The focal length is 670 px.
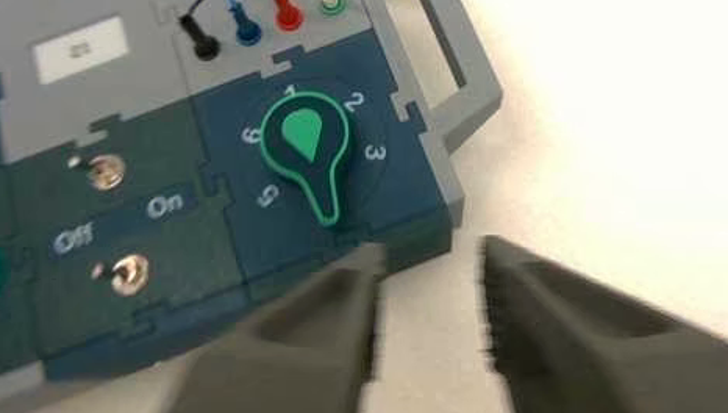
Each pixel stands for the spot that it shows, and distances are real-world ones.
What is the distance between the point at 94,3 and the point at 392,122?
0.585 feet

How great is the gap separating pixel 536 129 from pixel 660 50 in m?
0.095

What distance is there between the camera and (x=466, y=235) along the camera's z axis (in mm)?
392

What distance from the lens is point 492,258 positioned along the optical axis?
13.4cm

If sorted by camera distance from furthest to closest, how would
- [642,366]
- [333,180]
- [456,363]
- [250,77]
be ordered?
[456,363] > [250,77] > [333,180] > [642,366]

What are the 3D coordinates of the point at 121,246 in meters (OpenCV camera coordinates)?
(-0.116, 0.018, 0.326)

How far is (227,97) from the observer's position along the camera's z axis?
0.337 meters

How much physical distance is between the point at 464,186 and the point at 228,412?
33.4 cm

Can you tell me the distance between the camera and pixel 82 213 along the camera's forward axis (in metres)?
0.332

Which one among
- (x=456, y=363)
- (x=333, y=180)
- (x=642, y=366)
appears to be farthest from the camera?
(x=456, y=363)

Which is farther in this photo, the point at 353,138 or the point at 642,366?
the point at 353,138

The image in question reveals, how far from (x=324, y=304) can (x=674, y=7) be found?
39.3 centimetres

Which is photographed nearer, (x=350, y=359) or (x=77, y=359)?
(x=350, y=359)

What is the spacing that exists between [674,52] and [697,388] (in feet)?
1.244

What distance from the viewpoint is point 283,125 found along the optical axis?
0.308 m

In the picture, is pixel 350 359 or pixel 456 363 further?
pixel 456 363

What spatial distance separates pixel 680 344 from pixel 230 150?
0.886ft

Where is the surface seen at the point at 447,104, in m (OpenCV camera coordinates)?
(0.042, -0.051, 0.324)

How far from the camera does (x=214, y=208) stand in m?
0.325

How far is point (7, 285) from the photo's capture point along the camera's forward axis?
328 millimetres

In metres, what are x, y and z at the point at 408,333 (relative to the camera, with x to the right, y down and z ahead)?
(0.026, 0.071, 0.383)

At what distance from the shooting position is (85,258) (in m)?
0.327

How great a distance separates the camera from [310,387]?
7.9cm
